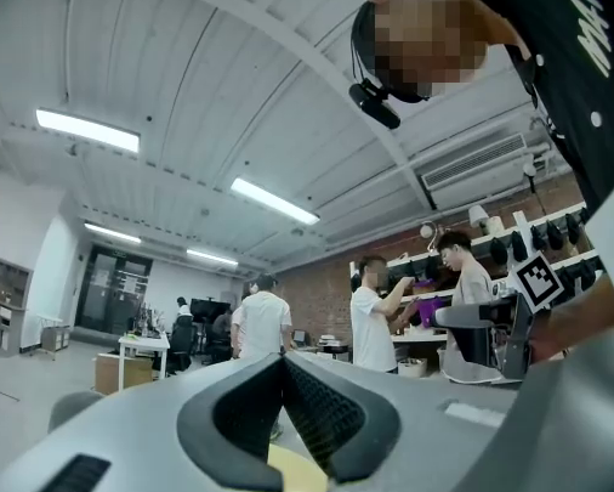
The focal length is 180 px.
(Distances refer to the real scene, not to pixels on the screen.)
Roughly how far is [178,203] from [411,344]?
14.138ft

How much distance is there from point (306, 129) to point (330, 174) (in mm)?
745

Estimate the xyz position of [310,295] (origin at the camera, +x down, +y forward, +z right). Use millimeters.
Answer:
(1140, 4130, 82)

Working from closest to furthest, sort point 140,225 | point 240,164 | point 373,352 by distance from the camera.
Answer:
point 373,352 → point 240,164 → point 140,225

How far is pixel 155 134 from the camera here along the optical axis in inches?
60.74

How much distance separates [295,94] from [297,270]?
152.71 inches

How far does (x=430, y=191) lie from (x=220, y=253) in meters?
4.75

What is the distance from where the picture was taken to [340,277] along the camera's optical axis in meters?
3.70

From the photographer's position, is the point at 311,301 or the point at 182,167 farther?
the point at 311,301

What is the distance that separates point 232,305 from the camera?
5146 mm

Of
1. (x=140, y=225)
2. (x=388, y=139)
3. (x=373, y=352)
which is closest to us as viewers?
(x=373, y=352)

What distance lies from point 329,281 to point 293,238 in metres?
1.26

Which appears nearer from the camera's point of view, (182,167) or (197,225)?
(182,167)

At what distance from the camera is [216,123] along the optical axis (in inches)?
63.66

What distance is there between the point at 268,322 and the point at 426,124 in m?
2.58

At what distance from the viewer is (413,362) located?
5.769ft

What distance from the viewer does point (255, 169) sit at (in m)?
2.29

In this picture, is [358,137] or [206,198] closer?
[358,137]

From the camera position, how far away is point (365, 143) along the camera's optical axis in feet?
6.50

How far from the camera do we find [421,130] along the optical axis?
5.783 ft

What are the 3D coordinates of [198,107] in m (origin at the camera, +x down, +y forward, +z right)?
(-1.407, 1.413, -1.022)

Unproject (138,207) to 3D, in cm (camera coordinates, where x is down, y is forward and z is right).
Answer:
(-83.1, 270.7, -322.2)

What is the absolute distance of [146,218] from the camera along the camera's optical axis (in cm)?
308.0
